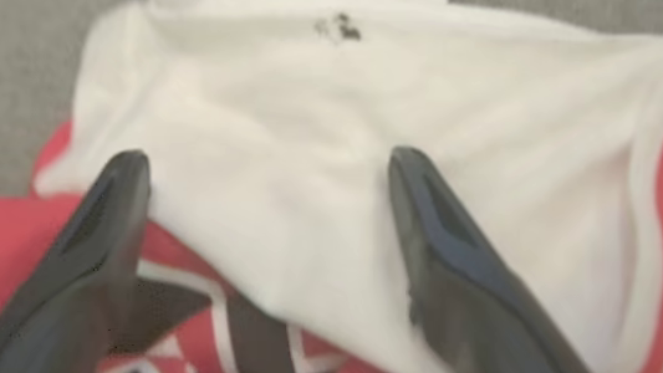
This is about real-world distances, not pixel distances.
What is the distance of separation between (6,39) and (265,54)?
0.095 m

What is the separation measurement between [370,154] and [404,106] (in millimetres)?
12

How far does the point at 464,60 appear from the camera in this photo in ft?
0.406

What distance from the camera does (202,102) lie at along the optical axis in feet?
0.403

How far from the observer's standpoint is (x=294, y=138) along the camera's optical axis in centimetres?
11.8

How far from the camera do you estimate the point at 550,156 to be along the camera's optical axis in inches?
4.60

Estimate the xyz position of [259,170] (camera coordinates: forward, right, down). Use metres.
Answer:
(0.115, -0.014, -0.003)

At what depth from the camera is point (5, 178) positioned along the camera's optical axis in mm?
155

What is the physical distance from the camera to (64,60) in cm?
16.6

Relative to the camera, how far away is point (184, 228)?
11.4 centimetres

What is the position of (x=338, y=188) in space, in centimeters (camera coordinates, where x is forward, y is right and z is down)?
(11.5, 0.1, 0.0)

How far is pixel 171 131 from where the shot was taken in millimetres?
120

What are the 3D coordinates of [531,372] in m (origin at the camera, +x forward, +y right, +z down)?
(0.071, 0.021, 0.020)

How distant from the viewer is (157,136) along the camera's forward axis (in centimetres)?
12.0
